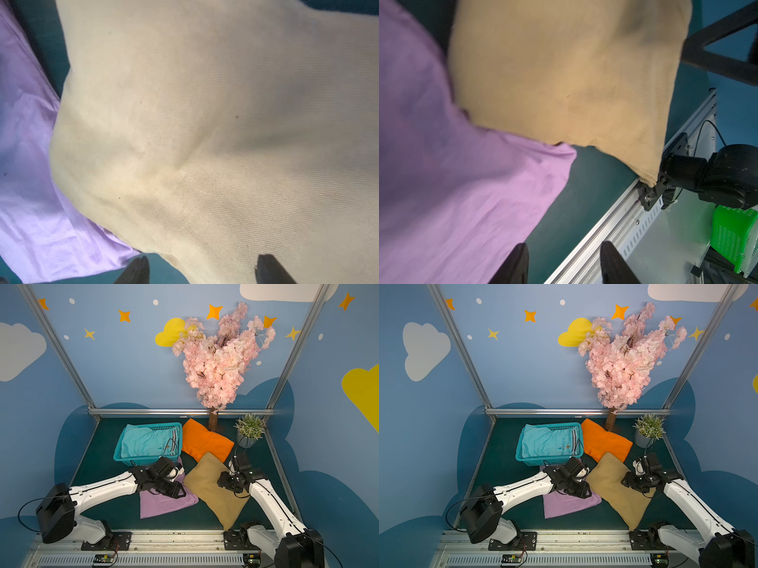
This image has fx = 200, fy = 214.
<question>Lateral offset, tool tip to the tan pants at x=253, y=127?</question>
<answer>Right 3.3 centimeters</answer>
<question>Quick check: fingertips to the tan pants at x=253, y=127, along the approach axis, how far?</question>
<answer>7.2 centimeters</answer>
